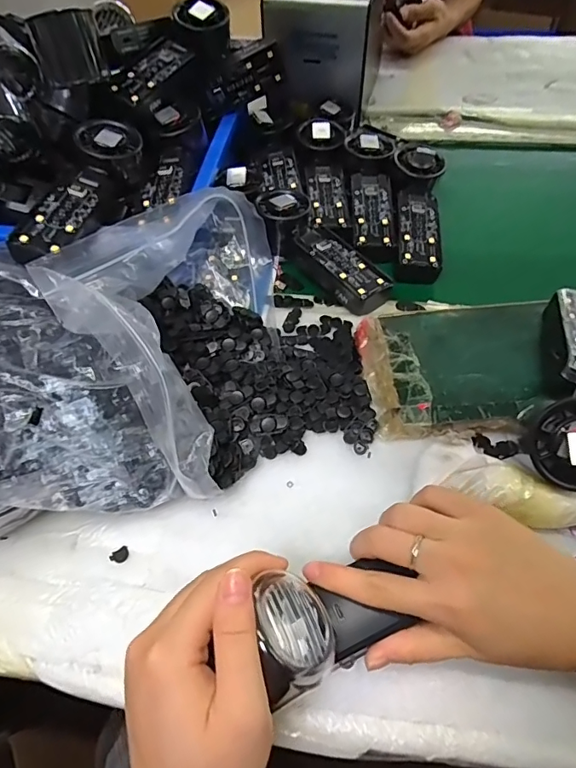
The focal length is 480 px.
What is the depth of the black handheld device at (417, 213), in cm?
48.4
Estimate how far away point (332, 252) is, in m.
0.443
